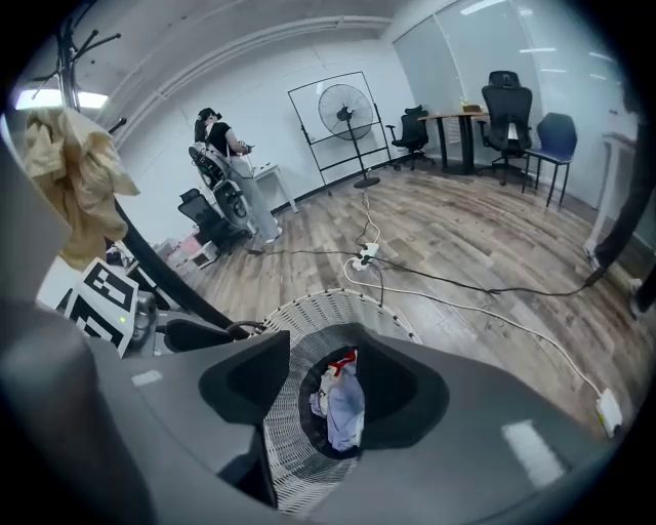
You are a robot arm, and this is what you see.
Input: Camera-to-surface at (192, 309) range?
Output: 34.1 centimeters
Input: Estimate the distance from the camera to the surface at (187, 203).
Output: 177.7 centimeters
Input: Which one's nearer, the surface at (427, 345) or the surface at (393, 160)?
Output: the surface at (427, 345)
Input: For the log: distance between the surface at (427, 345) and the surface at (187, 203)?
Output: 298.1 centimeters
Input: I'm trying to figure out if the surface at (359, 236) or the surface at (314, 162) is closer to the camera. Which?
Output: the surface at (359, 236)
Input: More than 20 centimeters between the camera and the surface at (303, 377)? Yes or no?
Output: yes
